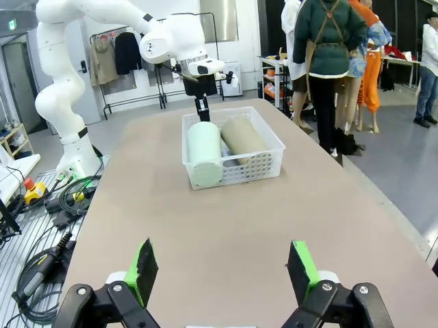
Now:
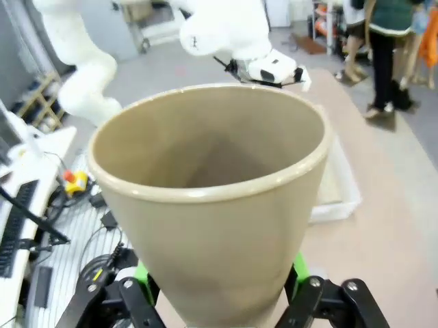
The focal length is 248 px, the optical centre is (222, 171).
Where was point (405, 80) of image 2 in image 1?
[349, 124]
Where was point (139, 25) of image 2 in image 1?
[104, 91]
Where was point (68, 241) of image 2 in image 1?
[19, 232]
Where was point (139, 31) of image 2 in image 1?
[103, 97]
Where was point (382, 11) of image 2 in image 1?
[320, 59]
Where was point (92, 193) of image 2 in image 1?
[49, 199]
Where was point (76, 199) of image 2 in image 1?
[33, 206]
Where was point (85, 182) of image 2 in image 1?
[43, 191]
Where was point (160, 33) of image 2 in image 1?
[120, 101]
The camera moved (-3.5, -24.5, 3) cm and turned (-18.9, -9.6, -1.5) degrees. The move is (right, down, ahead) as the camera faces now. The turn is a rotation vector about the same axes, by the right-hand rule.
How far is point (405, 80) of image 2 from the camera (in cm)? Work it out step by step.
Match in image 1: (349, 124)
Lens distortion: too large to triangulate
Estimated depth ≈ 160.7 cm
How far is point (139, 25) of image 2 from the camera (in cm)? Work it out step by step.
Match in image 1: (104, 91)
Lens distortion: too large to triangulate
Estimated depth ≈ 318.8 cm
